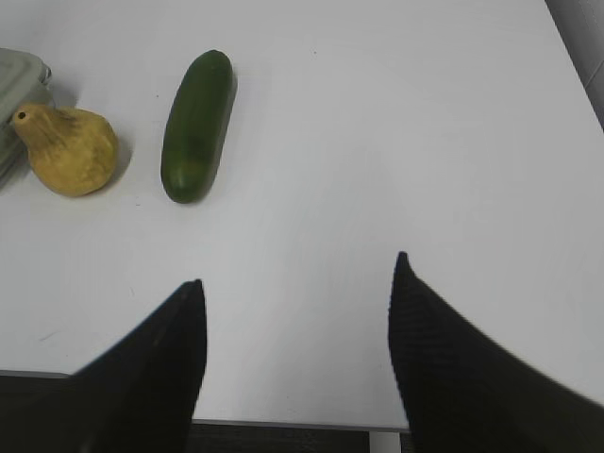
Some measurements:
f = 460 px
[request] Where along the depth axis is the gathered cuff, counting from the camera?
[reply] not in this picture
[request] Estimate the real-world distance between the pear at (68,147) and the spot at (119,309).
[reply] roughly 13.1 centimeters
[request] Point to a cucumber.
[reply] (198,126)
